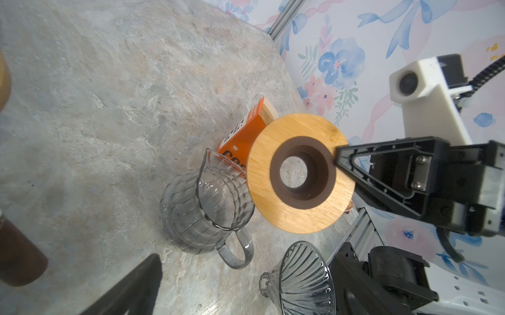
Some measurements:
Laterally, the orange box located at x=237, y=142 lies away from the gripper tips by 0.6 inches left.
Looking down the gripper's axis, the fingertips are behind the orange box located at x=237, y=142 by 8.3 inches.
